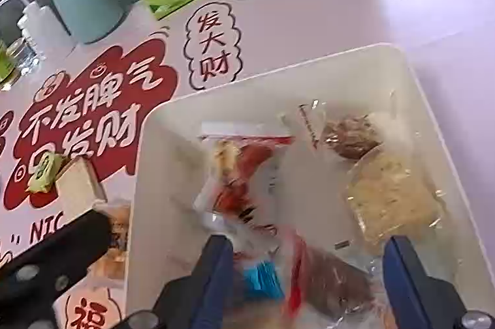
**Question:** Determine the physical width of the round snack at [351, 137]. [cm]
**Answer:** 4.3 cm.

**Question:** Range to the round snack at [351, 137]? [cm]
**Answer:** 33.4 cm.

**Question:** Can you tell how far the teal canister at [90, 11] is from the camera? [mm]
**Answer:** 581 mm.

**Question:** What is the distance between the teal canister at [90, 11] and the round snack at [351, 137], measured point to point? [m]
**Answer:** 0.523 m.

